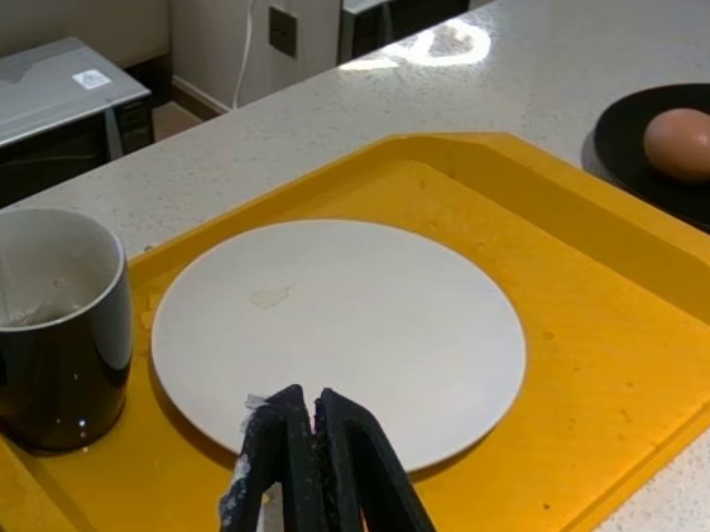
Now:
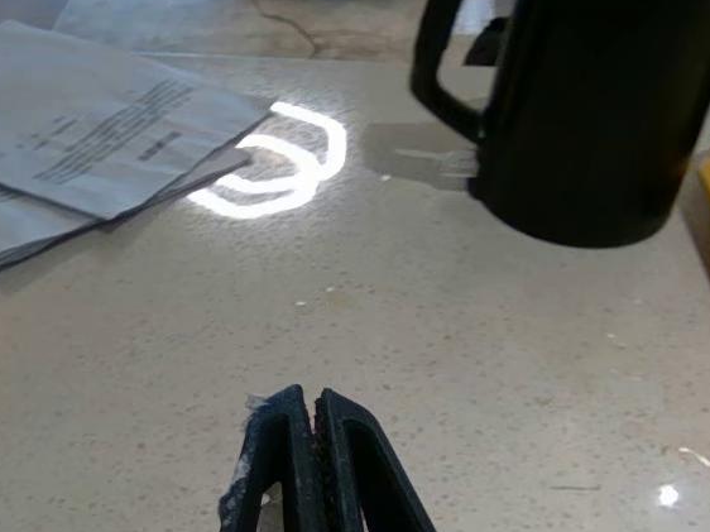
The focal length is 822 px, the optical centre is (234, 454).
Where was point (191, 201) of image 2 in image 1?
out of view
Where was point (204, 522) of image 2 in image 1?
out of view
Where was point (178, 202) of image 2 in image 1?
out of view
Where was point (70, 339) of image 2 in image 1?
out of view
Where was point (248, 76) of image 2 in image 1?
out of view
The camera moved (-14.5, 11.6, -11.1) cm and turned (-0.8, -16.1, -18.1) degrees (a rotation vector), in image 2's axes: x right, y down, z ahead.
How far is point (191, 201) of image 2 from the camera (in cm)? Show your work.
Match in image 1: out of view, so can't triangulate
Estimated depth ~ 57.0 cm
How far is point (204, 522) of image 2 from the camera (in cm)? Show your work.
Match in image 1: out of view, so can't triangulate
Estimated depth ~ 40.3 cm
